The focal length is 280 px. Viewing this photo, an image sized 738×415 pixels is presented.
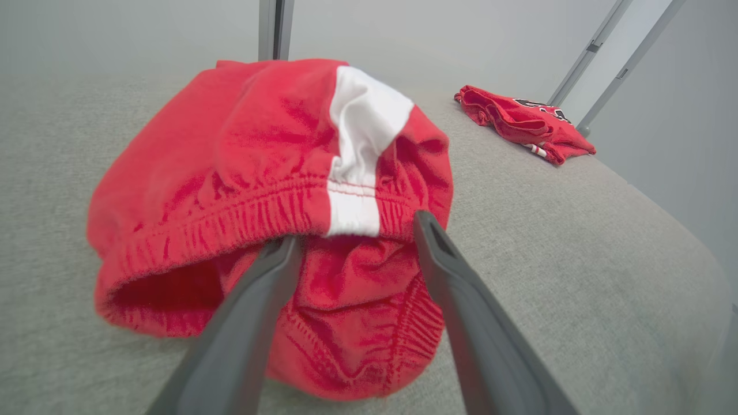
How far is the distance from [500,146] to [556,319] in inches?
9.06

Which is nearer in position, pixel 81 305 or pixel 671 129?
pixel 81 305

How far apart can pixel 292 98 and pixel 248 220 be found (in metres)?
0.053

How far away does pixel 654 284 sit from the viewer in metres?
0.256

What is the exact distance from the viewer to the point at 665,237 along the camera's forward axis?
32.5 cm

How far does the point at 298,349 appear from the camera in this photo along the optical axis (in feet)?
0.334

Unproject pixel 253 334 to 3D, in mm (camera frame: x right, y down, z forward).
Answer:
(-25, 30, 63)

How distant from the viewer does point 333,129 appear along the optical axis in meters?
0.106

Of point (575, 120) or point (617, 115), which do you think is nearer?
point (617, 115)

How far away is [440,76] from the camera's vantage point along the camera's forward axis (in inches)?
32.57

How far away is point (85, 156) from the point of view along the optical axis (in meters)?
0.182

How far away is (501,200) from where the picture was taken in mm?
268

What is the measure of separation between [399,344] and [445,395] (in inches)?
2.13

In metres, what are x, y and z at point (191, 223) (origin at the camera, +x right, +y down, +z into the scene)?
(-0.057, 0.008, 0.091)

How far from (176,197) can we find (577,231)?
1.065 ft

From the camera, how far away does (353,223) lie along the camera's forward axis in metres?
0.099

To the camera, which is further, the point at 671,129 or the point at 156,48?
the point at 671,129

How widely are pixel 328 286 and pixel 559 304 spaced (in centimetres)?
18.9

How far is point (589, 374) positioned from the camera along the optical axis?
0.565ft

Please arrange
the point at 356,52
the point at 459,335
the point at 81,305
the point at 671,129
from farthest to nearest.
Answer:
the point at 671,129
the point at 356,52
the point at 81,305
the point at 459,335

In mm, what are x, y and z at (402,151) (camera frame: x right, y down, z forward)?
(15, -21, 123)

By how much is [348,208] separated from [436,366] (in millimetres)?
109

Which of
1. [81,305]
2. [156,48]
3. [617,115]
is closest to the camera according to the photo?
[81,305]
